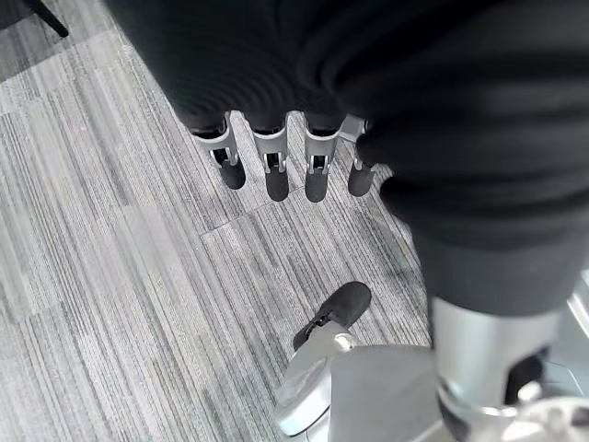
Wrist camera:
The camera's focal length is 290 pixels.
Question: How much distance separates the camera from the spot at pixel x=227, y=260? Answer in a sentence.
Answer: It's about 59.8 centimetres away.

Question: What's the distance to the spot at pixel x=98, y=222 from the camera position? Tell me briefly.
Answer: Close to 62.3 centimetres.

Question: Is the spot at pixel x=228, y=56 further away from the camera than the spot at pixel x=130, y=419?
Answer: no

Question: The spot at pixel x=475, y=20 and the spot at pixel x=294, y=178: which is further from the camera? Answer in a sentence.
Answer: My answer is the spot at pixel x=294, y=178.

